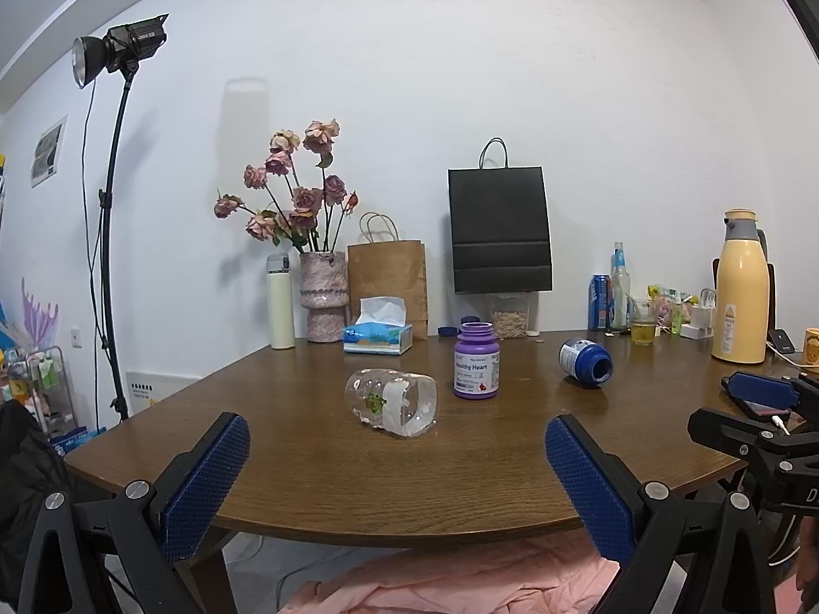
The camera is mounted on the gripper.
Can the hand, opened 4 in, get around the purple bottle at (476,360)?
Yep.
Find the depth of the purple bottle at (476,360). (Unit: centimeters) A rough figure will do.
46 cm.
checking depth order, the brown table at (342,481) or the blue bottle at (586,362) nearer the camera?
The brown table.
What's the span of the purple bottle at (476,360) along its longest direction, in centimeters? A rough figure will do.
11 cm.
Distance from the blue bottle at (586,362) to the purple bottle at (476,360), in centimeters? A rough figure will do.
17 cm.
